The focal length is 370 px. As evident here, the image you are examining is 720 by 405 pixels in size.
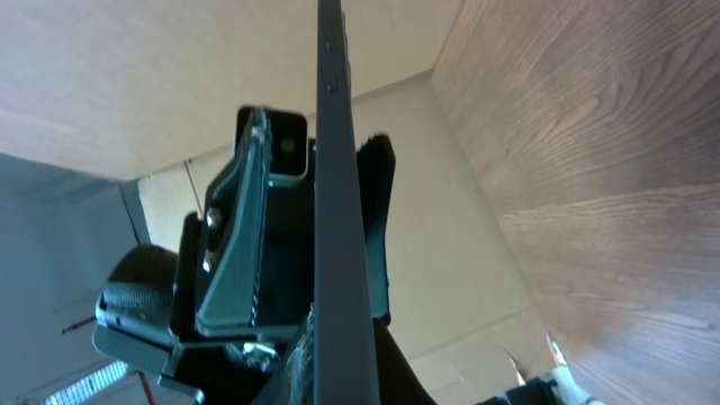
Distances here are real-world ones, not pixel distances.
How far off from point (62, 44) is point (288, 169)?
0.366m

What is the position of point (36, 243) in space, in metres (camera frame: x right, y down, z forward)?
(-2.407, 0.320, 2.718)

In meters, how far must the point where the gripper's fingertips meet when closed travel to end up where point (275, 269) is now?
0.080

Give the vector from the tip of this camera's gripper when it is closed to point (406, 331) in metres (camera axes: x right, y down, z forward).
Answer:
(0.119, 0.274, 0.769)

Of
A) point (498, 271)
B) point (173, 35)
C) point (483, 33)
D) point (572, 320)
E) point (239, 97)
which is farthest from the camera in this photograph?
point (498, 271)

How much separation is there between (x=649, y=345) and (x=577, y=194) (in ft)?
0.764

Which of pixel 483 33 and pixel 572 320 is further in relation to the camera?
pixel 572 320

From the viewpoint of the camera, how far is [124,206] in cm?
278.1

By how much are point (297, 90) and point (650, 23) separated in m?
0.538

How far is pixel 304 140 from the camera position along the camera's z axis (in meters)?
0.215

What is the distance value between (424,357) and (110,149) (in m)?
0.786

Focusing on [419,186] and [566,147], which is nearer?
[566,147]

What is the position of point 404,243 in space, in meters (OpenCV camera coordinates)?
(0.115, 0.102, 0.880)

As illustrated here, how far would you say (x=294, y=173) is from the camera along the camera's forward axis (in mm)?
207

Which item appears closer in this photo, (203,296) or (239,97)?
(203,296)

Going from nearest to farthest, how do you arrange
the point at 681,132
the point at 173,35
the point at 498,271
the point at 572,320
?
the point at 681,132
the point at 173,35
the point at 572,320
the point at 498,271

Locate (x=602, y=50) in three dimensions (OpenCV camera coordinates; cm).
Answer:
(26.6, -16.3, 39.1)

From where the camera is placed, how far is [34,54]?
38.9cm

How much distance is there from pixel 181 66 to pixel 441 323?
2.431ft

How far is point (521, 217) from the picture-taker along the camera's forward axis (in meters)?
0.733

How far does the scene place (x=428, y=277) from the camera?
872 millimetres

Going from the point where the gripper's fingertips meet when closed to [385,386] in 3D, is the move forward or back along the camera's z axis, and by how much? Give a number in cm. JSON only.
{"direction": "back", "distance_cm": 3.4}

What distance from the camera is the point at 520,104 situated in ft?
1.907

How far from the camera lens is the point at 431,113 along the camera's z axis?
910 mm

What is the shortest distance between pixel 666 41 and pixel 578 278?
1.352ft

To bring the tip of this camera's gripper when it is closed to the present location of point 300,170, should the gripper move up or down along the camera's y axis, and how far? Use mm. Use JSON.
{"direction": "up", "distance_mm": 52}

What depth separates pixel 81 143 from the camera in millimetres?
601
